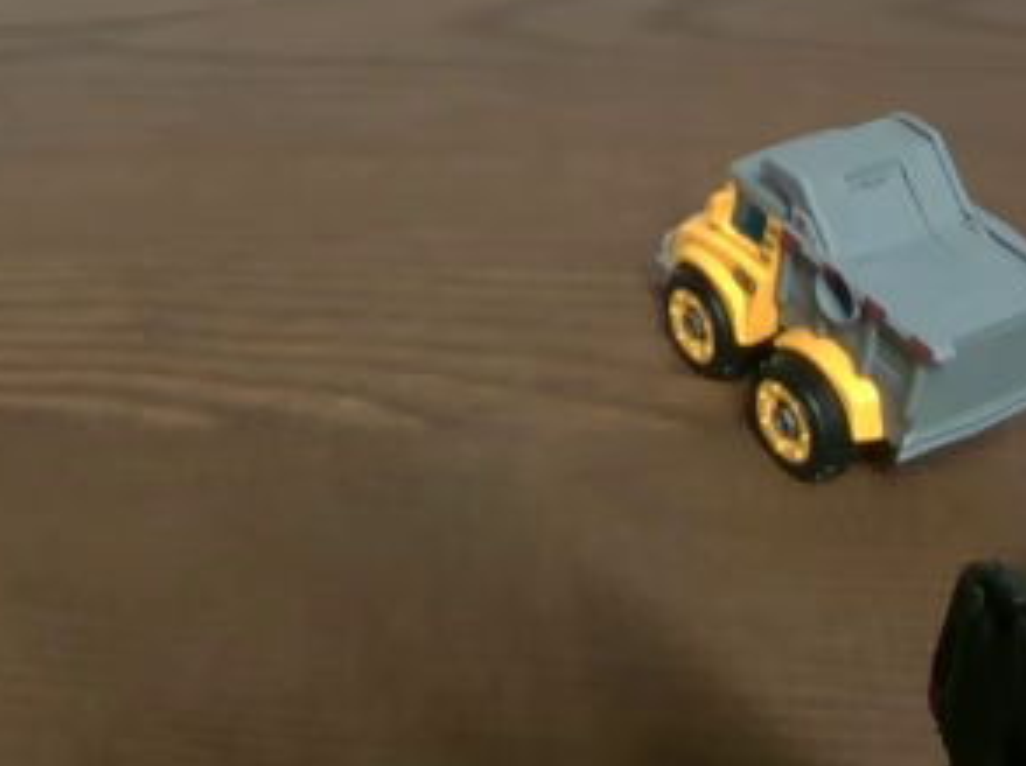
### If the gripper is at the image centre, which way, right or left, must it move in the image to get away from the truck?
left

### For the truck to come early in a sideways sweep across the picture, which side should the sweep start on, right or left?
right

